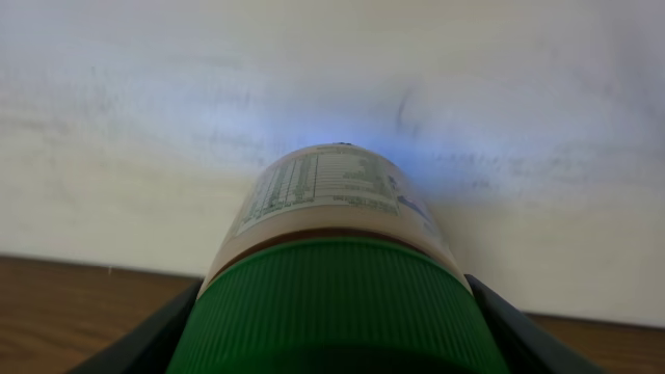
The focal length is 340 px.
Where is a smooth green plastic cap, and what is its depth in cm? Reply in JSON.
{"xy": [330, 304], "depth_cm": 5.1}
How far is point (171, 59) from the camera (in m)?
0.124
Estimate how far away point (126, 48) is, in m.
0.122
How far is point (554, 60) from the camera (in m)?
0.110
